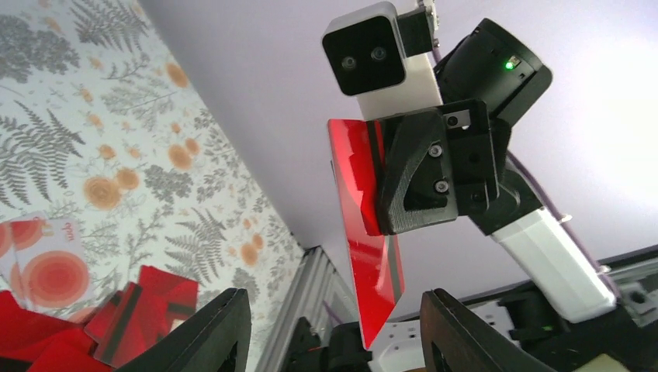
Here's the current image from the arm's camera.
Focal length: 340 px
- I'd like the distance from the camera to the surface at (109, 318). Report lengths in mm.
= 333
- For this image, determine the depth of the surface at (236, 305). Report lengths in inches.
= 3
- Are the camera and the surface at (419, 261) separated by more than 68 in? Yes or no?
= no
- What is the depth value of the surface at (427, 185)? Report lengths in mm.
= 191
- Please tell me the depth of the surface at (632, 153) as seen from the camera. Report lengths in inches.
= 24
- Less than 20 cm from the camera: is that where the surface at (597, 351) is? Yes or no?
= no
